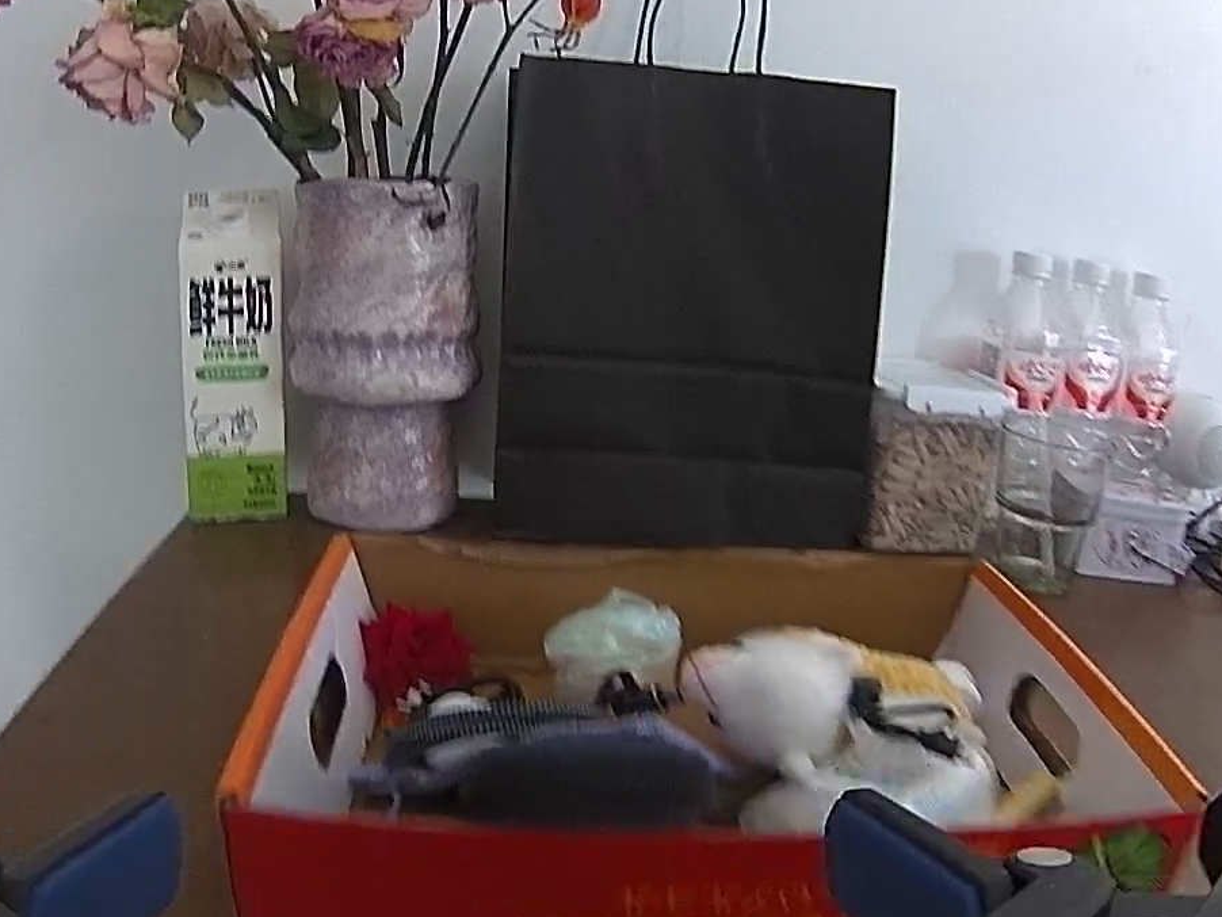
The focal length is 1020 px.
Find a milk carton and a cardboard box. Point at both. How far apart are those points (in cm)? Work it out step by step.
Milk carton: pixel (230, 232), depth ~ 65.1 cm
Cardboard box: pixel (344, 893), depth ~ 28.9 cm
Difference in the image plane ~ 34.8 cm
Depth difference = 65.1 - 28.9 = 36.2 cm
Total distance = sqrt(difference in the image plane**2 + depth difference**2) = sqrt(34.8**2 + 36.2**2) = 50.2 cm
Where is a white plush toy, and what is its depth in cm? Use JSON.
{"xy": [781, 691], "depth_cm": 34.8}
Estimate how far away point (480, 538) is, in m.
0.701
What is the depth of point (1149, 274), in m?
0.696
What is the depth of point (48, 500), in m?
0.817
